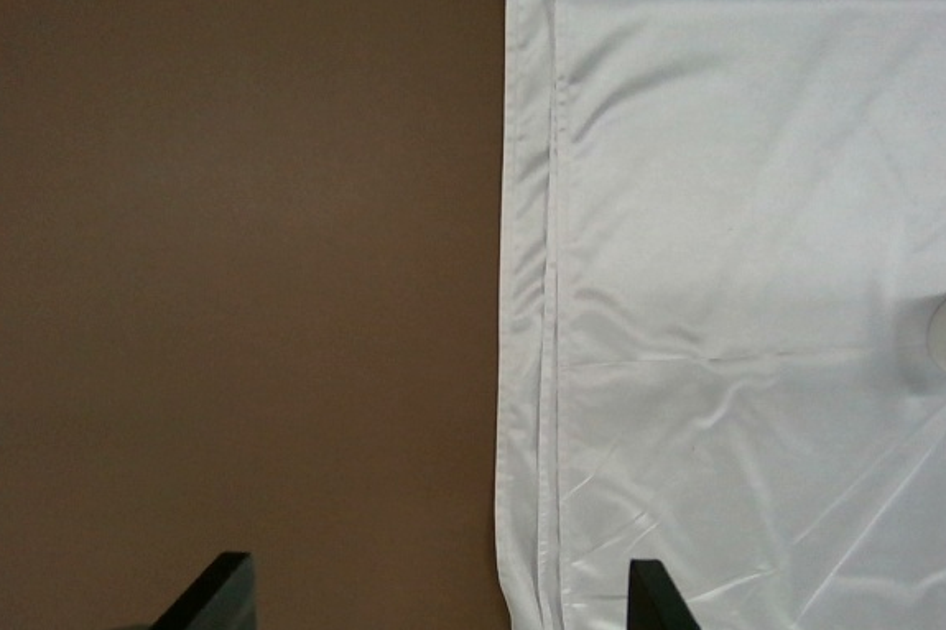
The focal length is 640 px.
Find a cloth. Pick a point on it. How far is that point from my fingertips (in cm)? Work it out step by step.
Where the fingertips would meet: at (442, 588), depth ≈ 16.4 cm
Cloth: at (757, 142), depth ≈ 57.2 cm
Forward = object depth − fingertip depth = 57.2 − 16.4 = 40.8 cm
Right of the fingertips ≈ 25.9 cm
Down from the fingertips ≈ -24.8 cm
Straight-line distance = √(forward² + right² + down²) = √(40.8² + 25.9² + (-24.8)²) = 54.3 cm
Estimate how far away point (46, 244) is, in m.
0.583
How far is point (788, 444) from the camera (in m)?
0.625
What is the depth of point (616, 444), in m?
0.622
